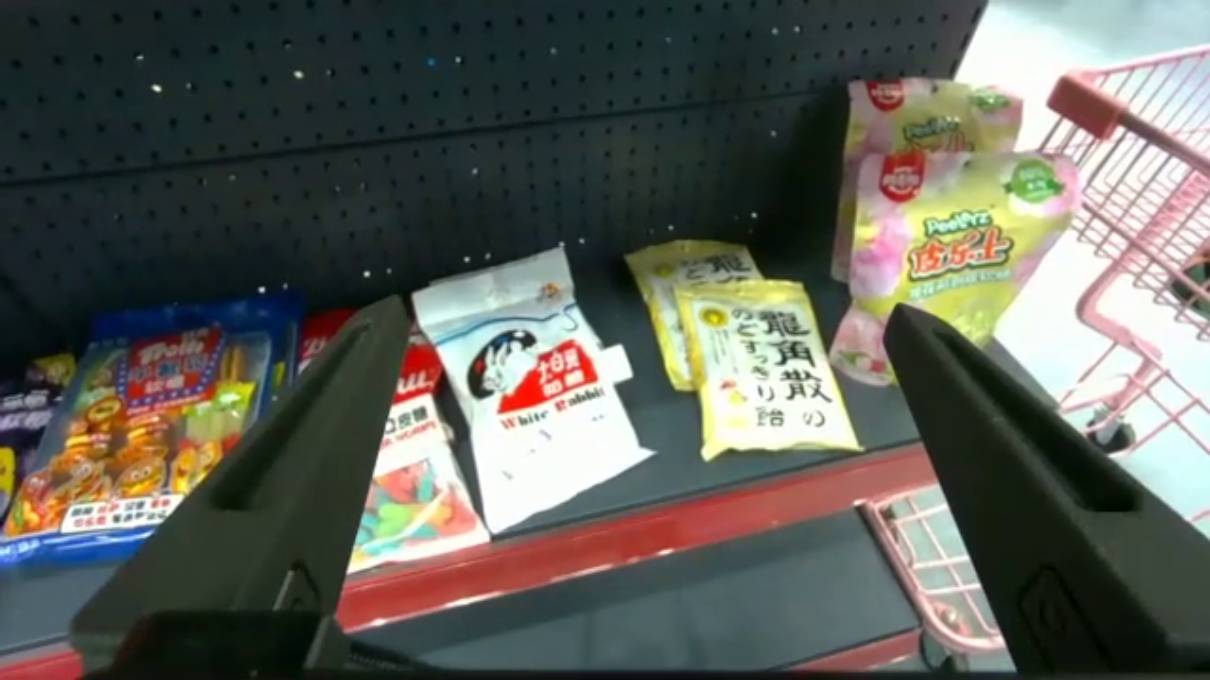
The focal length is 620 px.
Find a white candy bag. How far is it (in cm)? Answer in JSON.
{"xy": [501, 322], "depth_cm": 52.5}
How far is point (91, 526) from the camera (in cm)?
41.8
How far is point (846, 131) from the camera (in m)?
0.62
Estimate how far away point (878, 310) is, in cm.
50.9
